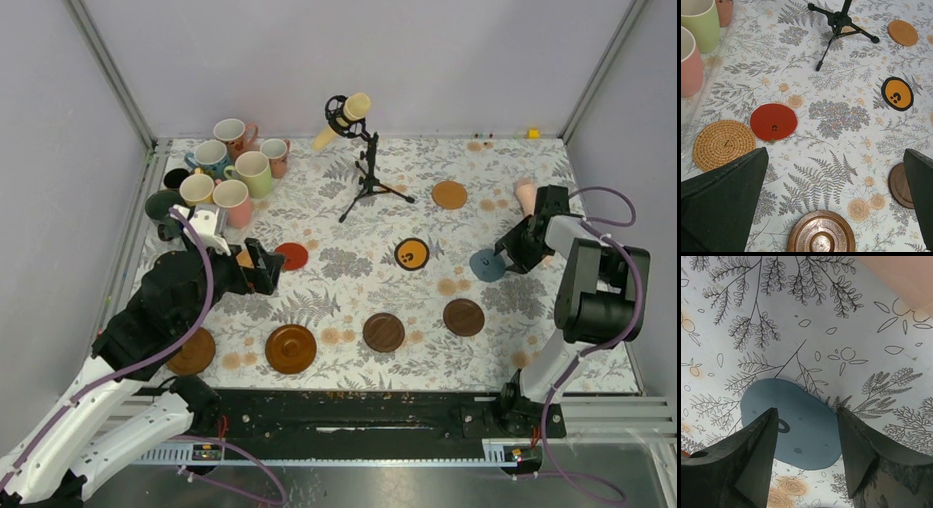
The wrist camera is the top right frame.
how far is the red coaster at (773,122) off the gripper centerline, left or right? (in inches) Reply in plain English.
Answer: Just about 5 in to the left.
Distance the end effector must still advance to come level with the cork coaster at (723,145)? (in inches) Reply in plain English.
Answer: Close to 6 in.
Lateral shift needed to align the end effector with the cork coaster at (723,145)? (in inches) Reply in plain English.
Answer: Around 8 in to the left.
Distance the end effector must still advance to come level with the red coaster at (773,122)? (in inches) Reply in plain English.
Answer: Around 8 in to go.
